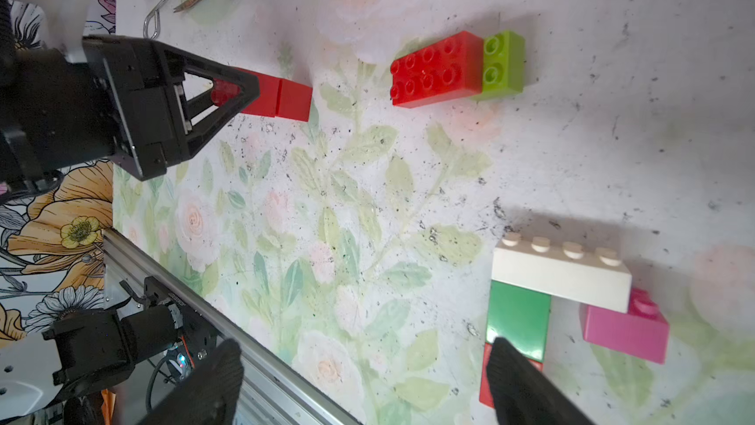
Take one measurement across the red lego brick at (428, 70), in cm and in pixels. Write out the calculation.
Real size ≈ 6.5 cm
Edges: (392, 78), (482, 60)
Size in pixels = sqrt((482 - 392)^2 + (78 - 60)^2) = 92 px
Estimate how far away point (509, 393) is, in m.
0.080
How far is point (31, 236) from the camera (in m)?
0.535
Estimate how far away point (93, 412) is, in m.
0.662
